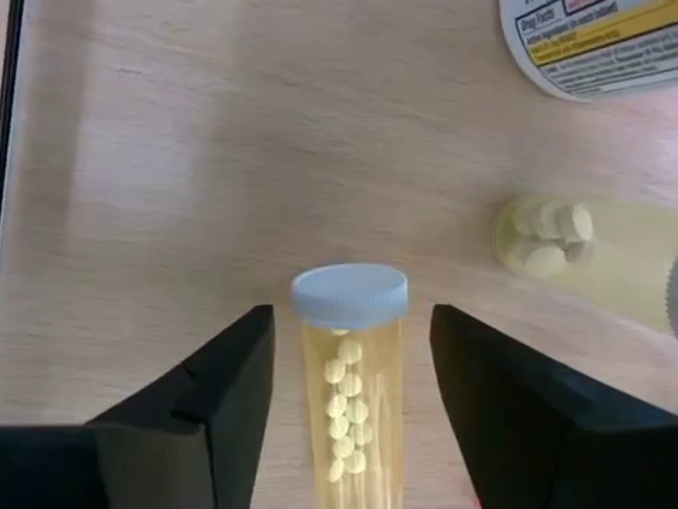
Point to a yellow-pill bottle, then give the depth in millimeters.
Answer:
(349, 396), 115 millimeters

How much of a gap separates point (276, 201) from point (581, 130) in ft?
0.290

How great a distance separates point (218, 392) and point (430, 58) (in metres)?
0.096

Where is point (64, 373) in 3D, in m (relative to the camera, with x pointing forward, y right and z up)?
(0.111, -0.069, -0.030)

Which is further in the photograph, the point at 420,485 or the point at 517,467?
the point at 420,485

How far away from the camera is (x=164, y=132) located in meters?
0.106

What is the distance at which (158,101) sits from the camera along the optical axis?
0.105 metres

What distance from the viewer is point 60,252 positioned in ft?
0.348

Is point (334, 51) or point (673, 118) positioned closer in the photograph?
point (334, 51)

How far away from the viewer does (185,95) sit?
0.348 feet

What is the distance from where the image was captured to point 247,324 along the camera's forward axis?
91 millimetres

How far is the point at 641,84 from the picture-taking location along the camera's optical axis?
0.317 ft

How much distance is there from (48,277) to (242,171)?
0.174 feet

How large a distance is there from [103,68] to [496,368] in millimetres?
103

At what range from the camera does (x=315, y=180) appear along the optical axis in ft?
0.382

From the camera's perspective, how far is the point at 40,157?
0.334ft

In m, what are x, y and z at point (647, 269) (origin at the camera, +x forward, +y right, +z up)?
(0.082, 0.054, -0.003)

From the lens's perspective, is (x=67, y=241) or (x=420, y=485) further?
(x=420, y=485)
